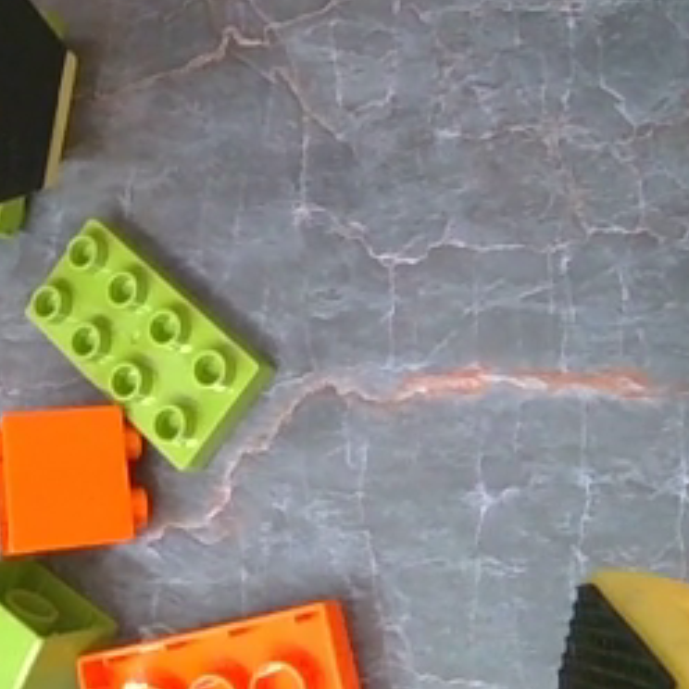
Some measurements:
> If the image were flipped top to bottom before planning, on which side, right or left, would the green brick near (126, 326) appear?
left
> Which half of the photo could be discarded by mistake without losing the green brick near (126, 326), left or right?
right
